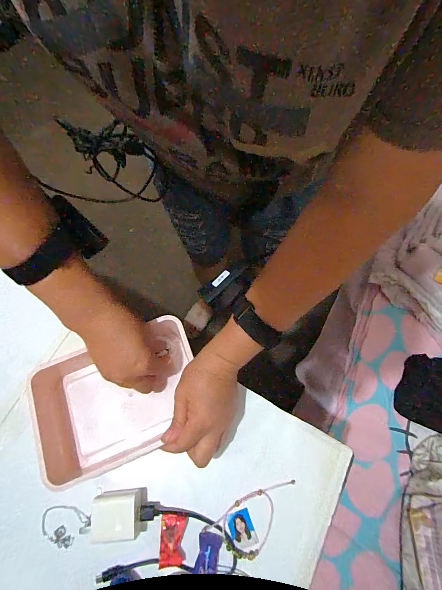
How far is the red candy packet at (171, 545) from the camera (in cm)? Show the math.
Edges: (174, 514), (171, 567)
Real size ≈ 6.1 cm
Size in the image = √((174 − 171)² + (567 − 514)²) = 53 px
Focal length ≈ 290 px
Distance = focal length × real size / size in the image = 290 × 6.1 / 53 = 33.4 cm
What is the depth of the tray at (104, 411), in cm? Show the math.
Edges: (33, 424), (193, 358)
Real size ≈ 22.6 cm
Size in the image = √((193 − 33)² + (424 − 358)²) = 173 px
Distance = focal length × real size / size in the image = 290 × 22.6 / 173 = 37.9 cm
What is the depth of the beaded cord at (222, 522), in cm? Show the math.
Edges: (292, 479), (233, 556)
Real size ≈ 11.3 cm
Size in the image = √((292 − 233)² + (556 − 479)²) = 97 px
Distance = focal length × real size / size in the image = 290 × 11.3 / 97 = 33.8 cm
